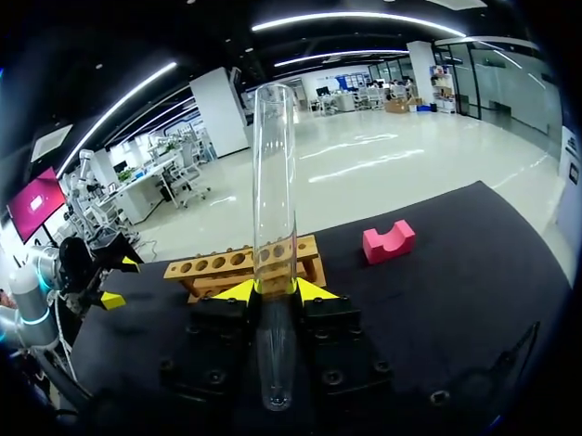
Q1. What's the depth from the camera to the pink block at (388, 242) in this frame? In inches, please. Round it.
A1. 11 inches

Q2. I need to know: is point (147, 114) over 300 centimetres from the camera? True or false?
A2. True

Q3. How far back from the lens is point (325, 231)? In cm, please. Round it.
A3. 38 centimetres

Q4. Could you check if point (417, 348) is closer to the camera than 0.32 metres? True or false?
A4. True

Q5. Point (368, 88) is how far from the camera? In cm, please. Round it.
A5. 506 centimetres

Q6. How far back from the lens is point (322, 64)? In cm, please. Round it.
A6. 500 centimetres

